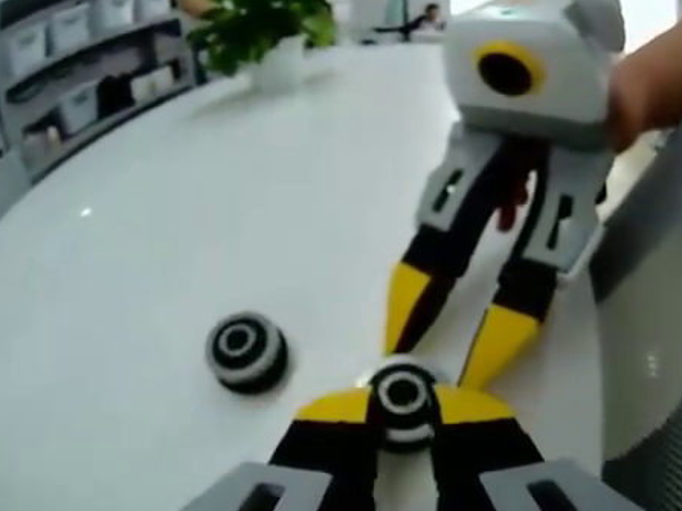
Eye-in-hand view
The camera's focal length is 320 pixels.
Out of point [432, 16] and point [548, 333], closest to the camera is point [548, 333].
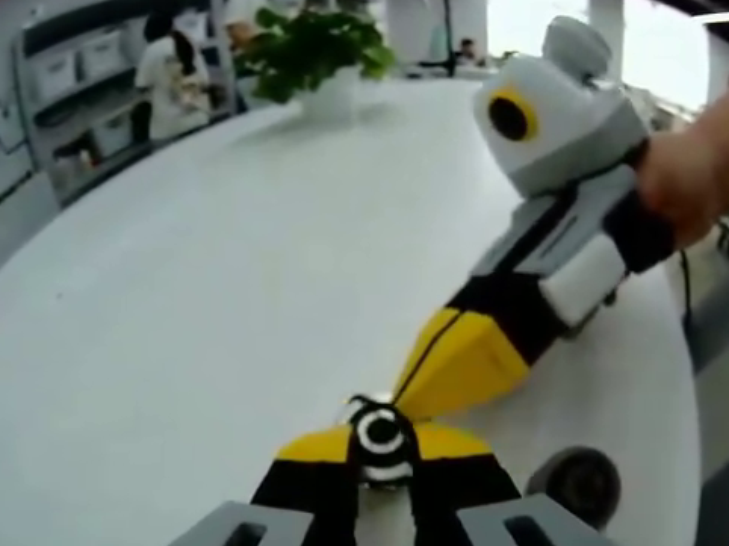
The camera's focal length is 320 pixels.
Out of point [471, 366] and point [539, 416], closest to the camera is point [471, 366].
